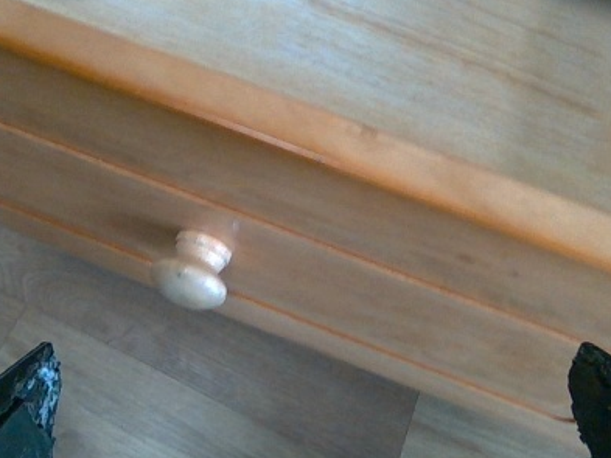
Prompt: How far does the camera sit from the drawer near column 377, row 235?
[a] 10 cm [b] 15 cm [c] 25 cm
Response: [b] 15 cm

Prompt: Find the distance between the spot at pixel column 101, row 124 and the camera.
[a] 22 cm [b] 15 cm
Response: [b] 15 cm

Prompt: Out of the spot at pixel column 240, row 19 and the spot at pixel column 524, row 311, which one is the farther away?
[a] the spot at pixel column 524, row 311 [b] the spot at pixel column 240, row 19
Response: [b] the spot at pixel column 240, row 19

